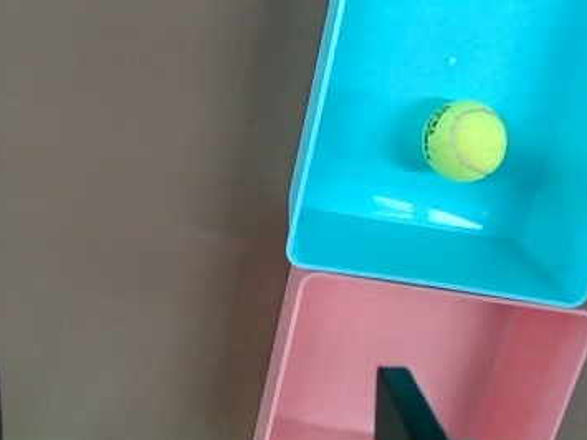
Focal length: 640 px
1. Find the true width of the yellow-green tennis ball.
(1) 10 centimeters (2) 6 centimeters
(2) 6 centimeters
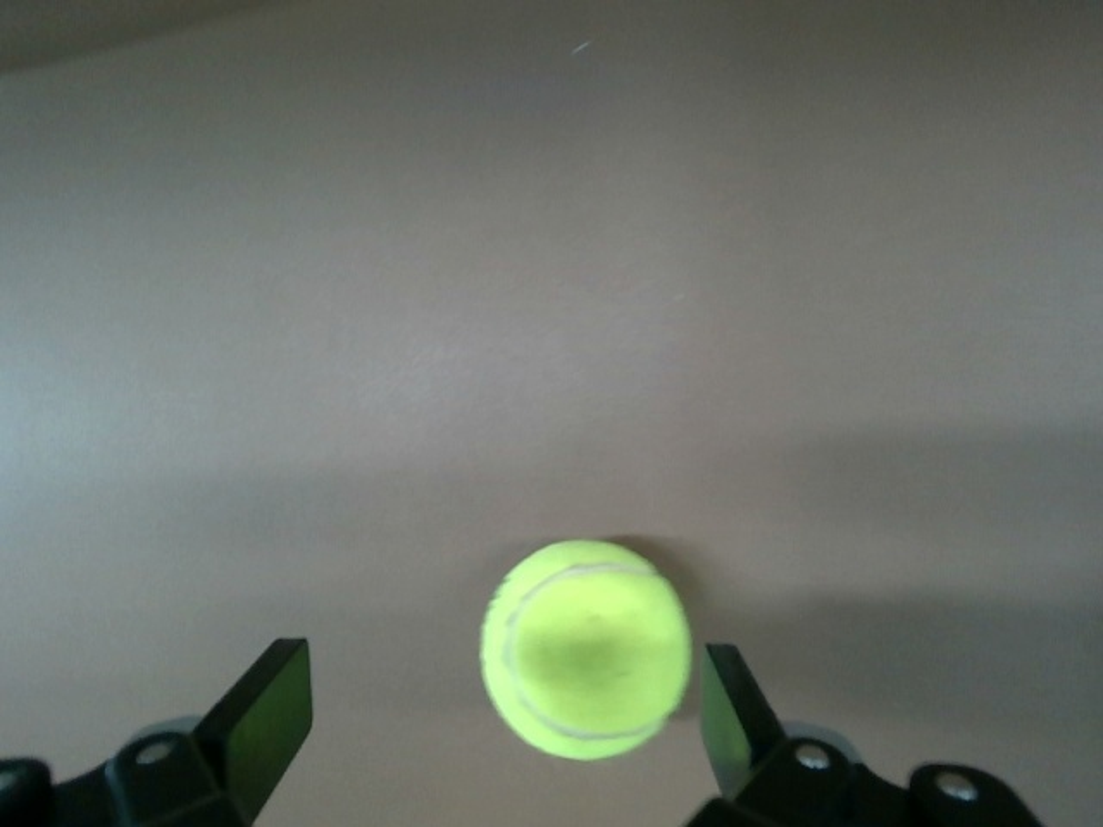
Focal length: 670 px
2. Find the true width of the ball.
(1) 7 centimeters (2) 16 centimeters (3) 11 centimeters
(1) 7 centimeters
